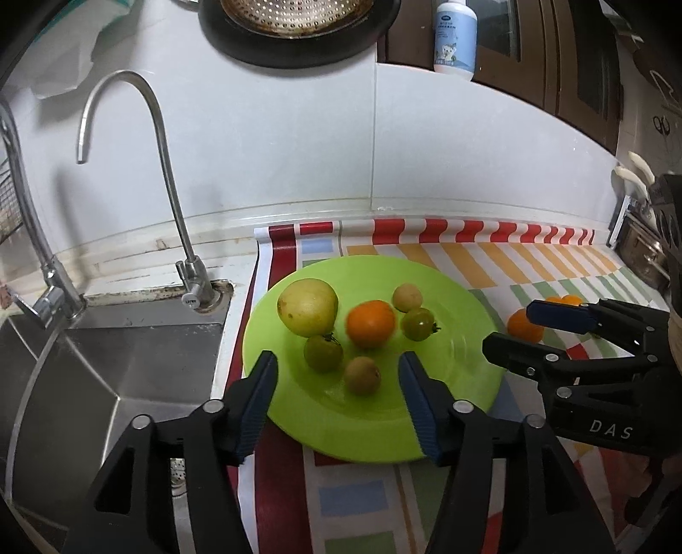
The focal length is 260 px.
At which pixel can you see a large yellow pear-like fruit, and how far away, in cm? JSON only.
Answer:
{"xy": [307, 306], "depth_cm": 20.0}

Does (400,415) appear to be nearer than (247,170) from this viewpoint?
Yes

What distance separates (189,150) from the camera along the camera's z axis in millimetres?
256

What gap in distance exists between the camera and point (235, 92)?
0.223 metres

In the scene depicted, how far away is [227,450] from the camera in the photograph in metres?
0.061

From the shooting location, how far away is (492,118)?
0.268 metres

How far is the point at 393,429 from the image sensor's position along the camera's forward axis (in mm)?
152

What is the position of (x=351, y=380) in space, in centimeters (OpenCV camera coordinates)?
(0.9, 6.1, 16.8)

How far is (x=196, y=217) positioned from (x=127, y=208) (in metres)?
0.123

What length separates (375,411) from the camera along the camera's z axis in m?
0.169

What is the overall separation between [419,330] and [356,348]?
5.5 cm

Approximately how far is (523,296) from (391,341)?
0.651 feet

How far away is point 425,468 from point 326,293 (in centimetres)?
15.1

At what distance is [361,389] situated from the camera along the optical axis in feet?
0.552

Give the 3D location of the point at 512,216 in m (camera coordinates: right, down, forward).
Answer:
(0.303, -0.126, 0.368)

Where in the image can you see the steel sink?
(107,362)

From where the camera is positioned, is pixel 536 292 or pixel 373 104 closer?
pixel 373 104

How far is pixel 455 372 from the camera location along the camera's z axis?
0.188 meters

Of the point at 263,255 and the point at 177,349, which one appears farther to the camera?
the point at 263,255
